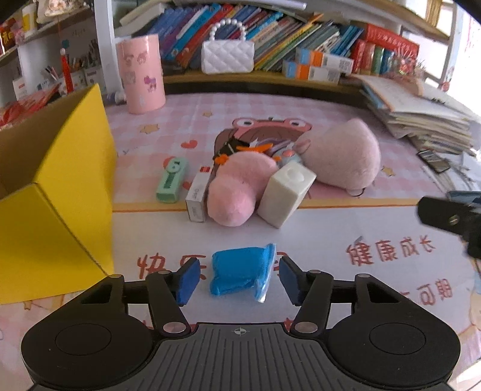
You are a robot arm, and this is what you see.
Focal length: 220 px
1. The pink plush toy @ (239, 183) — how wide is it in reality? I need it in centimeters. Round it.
5 centimeters
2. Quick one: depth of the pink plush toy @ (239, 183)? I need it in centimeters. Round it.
20 centimeters
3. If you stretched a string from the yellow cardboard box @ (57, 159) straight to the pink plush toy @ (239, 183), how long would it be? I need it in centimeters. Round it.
15 centimeters
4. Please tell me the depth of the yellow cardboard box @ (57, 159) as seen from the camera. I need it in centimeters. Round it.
11 centimeters
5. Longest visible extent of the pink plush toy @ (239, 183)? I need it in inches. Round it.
3 inches
